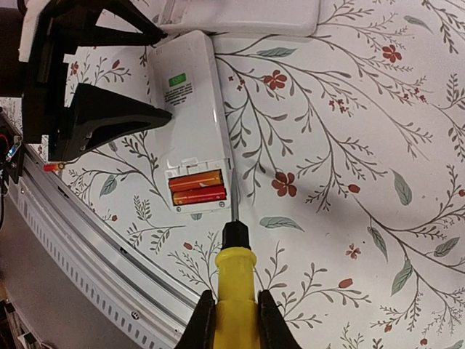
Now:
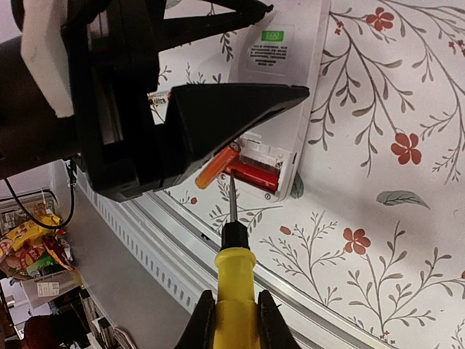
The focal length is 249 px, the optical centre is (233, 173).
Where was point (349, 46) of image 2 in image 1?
[246, 101]
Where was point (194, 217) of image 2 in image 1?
[114, 232]
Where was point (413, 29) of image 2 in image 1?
[301, 89]
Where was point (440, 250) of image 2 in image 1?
[316, 264]
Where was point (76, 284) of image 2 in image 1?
[1, 298]
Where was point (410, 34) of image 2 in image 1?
[298, 93]
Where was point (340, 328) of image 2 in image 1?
hidden
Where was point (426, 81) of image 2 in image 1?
[305, 131]
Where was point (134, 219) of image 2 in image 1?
[61, 232]
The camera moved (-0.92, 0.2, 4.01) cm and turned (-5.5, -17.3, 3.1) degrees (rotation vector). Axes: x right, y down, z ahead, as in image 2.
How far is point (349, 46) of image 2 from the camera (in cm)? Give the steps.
Match in image 1: (246, 101)
Lens distortion: too large to triangulate
Depth by eye ≈ 11.8 cm
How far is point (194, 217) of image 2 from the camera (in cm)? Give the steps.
Match in image 1: (114, 232)
Lens distortion: too large to triangulate
Depth by eye ≈ 21.9 cm
